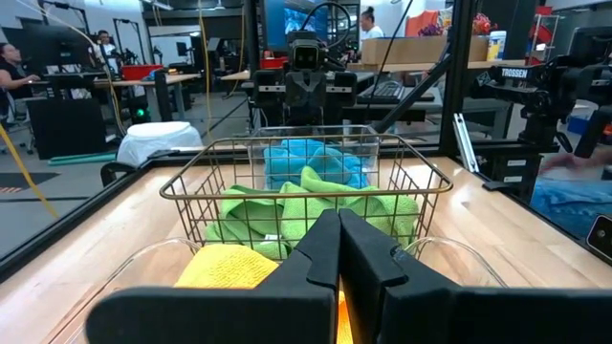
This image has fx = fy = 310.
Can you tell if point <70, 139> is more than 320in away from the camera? No.
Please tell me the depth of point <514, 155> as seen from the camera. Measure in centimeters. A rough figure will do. 76cm.
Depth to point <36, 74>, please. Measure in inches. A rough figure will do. 144in.
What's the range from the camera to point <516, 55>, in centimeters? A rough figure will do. 257cm.
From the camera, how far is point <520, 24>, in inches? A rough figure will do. 100in.
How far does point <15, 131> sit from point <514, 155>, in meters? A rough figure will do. 6.27m.
